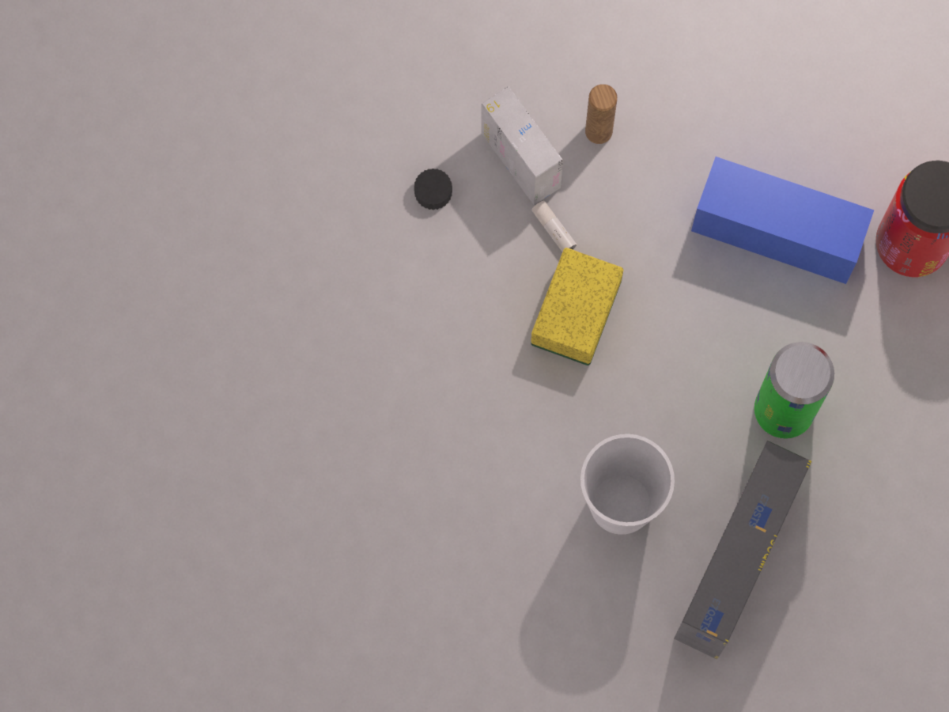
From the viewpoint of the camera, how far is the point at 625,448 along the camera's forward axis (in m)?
2.06

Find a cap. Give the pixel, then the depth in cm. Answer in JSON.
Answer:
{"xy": [432, 189], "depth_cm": 218.3}

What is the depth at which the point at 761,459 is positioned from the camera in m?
2.04

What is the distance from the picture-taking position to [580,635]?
2095 mm

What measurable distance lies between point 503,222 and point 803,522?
1.229ft

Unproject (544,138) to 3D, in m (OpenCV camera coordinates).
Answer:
(0.061, -0.188, 2.130)

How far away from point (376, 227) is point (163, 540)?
336 millimetres

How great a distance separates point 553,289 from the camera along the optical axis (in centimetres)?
213.7

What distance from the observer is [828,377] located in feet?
6.61

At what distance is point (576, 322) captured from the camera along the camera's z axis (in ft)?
6.99

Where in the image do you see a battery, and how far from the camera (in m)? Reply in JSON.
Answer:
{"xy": [553, 226], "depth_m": 2.174}

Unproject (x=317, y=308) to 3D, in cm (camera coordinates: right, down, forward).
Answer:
(-13.9, -4.2, 217.1)

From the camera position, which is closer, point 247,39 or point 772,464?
point 772,464

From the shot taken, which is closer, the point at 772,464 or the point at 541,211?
the point at 772,464

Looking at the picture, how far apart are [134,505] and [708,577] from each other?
50.3 centimetres

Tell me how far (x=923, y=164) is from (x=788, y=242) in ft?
0.45

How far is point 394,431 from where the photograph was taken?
2.14 m

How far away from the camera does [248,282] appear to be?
85.73 inches
